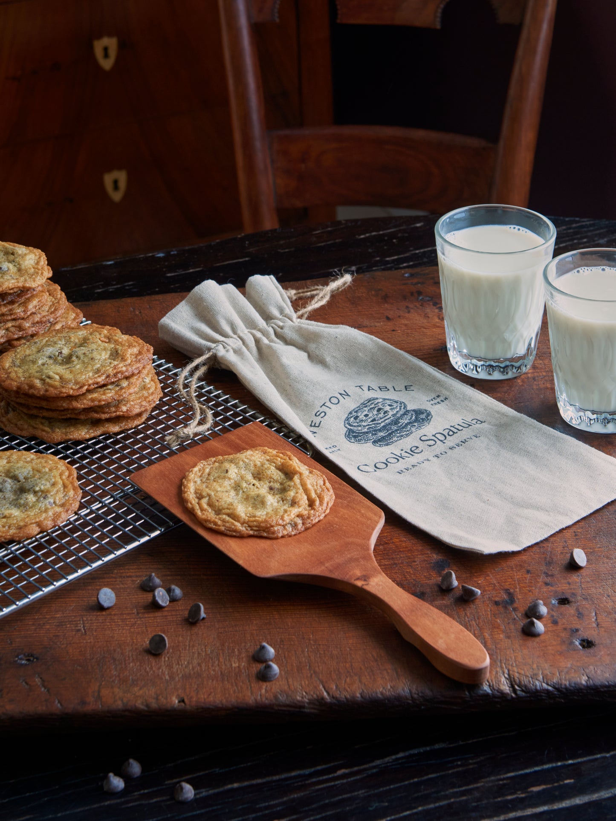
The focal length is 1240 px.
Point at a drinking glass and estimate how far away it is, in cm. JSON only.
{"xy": [492, 286], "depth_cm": 90.2}
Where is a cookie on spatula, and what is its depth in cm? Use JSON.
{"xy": [257, 493], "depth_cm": 78.9}
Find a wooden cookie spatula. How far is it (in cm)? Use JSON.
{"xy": [325, 553], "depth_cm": 74.8}
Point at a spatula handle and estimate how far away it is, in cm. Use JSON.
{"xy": [420, 625], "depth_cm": 70.0}
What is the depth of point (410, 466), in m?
0.84
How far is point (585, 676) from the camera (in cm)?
68.8
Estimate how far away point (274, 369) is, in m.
0.95
